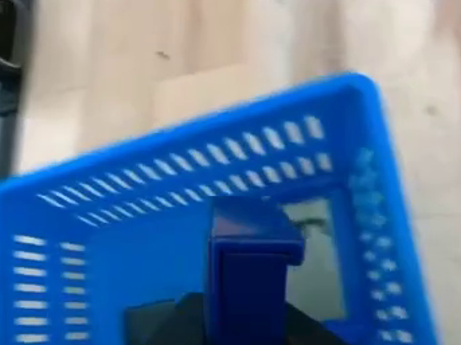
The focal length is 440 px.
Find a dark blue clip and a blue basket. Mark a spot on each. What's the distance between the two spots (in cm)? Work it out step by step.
Dark blue clip: at (253, 282), depth: about 7.2 cm
Blue basket: at (54, 266), depth: about 20.4 cm
Offset across the image: about 7.4 cm
Depth offset = 20.4 - 7.2 = 13.2 cm
Straight-line distance = sqrt(offset across the image^2 + depth offset^2) = sqrt(7.4^2 + 13.2^2) = 15.1 cm
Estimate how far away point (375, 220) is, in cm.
14.3
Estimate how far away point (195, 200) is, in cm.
19.2
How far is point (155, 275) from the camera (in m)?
0.202
